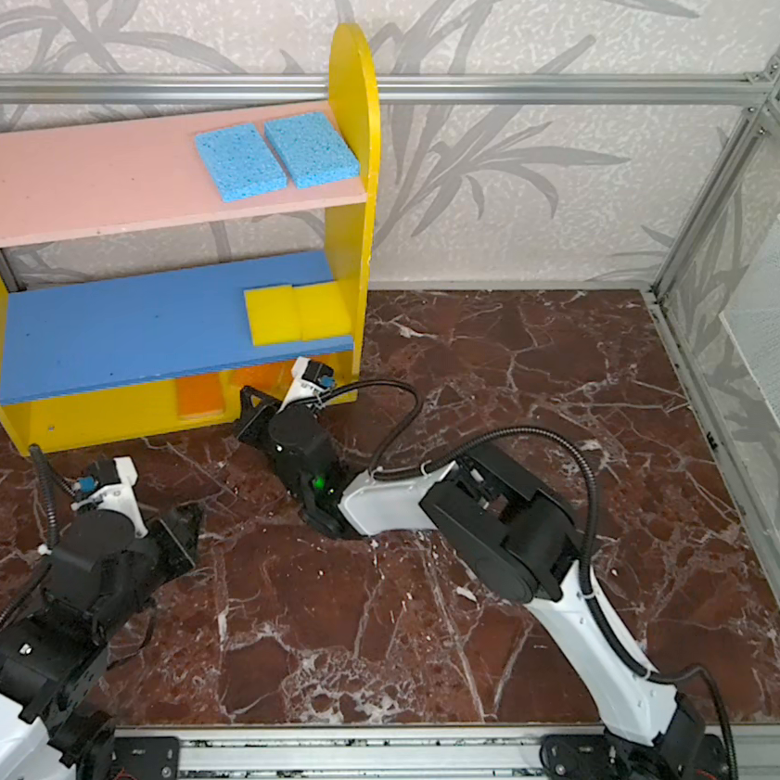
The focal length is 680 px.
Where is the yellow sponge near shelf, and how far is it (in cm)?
(325, 313), 97.4 cm
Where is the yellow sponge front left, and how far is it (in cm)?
(275, 318), 96.7 cm
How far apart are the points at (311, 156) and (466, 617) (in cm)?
60.1
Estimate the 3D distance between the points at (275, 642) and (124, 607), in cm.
27.9
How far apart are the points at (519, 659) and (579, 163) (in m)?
0.745
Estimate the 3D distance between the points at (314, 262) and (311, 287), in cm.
11.4
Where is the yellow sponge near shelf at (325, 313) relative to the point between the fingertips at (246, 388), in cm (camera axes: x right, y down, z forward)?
11.4, -10.8, -1.9
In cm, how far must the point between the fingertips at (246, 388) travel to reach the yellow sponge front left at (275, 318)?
11.3
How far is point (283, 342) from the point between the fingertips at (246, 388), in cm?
9.1
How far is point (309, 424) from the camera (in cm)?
80.1
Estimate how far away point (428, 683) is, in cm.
82.0
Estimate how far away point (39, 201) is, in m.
0.754
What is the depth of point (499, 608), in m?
0.876
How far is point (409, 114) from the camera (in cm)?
102.6
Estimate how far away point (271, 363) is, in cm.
96.7
